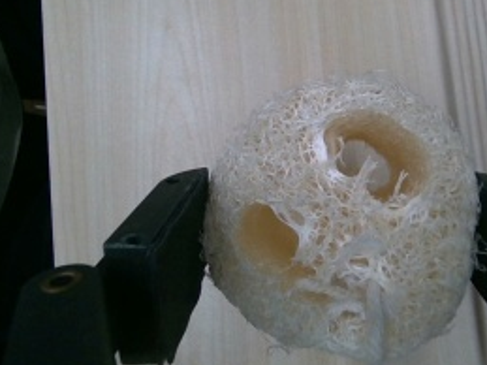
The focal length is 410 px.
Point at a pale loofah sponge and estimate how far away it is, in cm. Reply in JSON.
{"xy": [343, 213], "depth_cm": 7.9}
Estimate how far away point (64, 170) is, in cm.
21.5
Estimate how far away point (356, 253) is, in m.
0.078
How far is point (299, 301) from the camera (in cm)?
8.0
